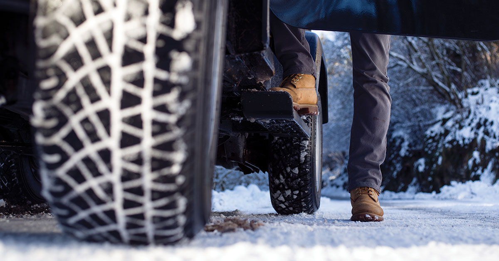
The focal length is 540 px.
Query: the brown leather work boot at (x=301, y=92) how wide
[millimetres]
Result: I'd estimate 96 mm.
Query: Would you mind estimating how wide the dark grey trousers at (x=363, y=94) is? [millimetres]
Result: Best guess: 398 mm.
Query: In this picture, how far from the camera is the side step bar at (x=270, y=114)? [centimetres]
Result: The camera is 165.4 cm from the side step bar at (x=270, y=114).
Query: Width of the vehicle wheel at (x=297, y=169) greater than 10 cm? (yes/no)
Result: yes
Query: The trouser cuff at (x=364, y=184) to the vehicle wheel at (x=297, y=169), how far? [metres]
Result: The distance is about 0.281 m.
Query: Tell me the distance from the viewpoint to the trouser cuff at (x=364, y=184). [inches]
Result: 80.6 in.
